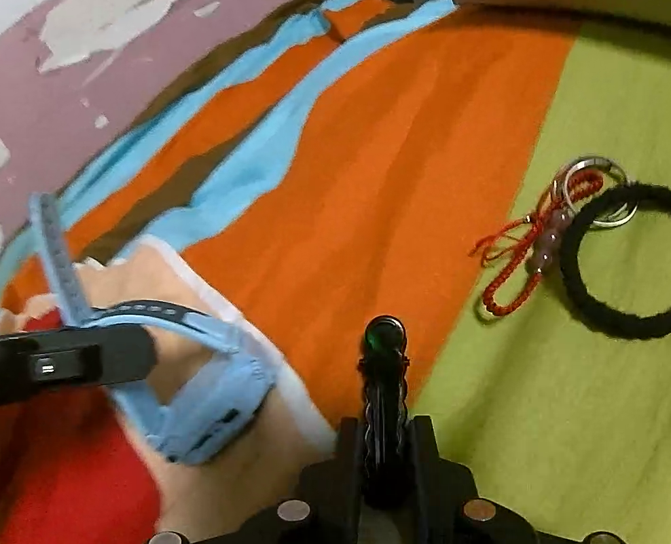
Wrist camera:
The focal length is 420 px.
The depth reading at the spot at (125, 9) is 66.0 cm.
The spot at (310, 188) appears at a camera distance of 21.0 cm.
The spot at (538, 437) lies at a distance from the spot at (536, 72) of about 15.4 cm.
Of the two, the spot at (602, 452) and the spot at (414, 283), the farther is the spot at (414, 283).
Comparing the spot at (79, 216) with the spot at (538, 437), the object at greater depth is the spot at (79, 216).
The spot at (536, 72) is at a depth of 15.7 cm.
